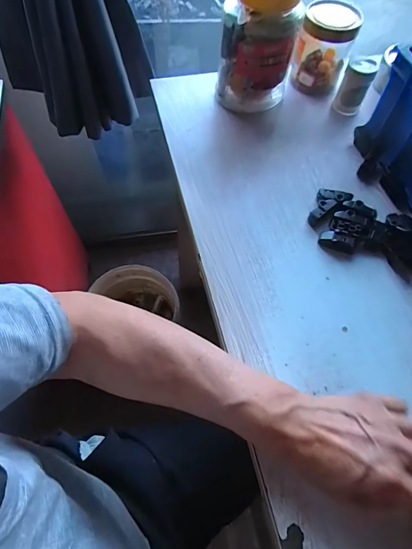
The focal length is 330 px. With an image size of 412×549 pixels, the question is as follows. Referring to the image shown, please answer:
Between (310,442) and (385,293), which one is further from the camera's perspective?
(385,293)

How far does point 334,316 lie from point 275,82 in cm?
37.6

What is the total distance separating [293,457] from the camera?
289 millimetres

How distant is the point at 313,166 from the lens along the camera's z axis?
49.9 centimetres

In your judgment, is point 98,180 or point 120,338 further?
point 98,180

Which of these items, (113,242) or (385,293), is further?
(113,242)

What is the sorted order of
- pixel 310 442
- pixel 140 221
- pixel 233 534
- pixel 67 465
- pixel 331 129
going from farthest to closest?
1. pixel 140 221
2. pixel 233 534
3. pixel 331 129
4. pixel 67 465
5. pixel 310 442

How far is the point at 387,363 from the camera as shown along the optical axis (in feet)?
1.203

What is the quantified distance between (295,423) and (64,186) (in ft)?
3.812

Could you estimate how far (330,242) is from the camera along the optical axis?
1.387 feet

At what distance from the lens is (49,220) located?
107.2 cm

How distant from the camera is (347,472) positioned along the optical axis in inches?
10.41

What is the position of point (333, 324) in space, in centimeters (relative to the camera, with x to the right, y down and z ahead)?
(14.6, 5.7, 38.3)

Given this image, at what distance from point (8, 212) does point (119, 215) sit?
48.1cm

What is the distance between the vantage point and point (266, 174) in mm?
496

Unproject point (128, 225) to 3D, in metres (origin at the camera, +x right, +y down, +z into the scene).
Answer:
(-0.342, -0.216, 1.465)

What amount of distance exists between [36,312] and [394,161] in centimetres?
48.9

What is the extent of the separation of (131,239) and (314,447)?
3.538ft

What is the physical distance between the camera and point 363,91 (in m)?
0.518

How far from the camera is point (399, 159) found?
0.466m

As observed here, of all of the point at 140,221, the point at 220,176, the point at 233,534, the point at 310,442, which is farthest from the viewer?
the point at 140,221

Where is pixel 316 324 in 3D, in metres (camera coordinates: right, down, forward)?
(0.127, 0.057, 0.382)

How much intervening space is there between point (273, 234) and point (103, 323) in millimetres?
255
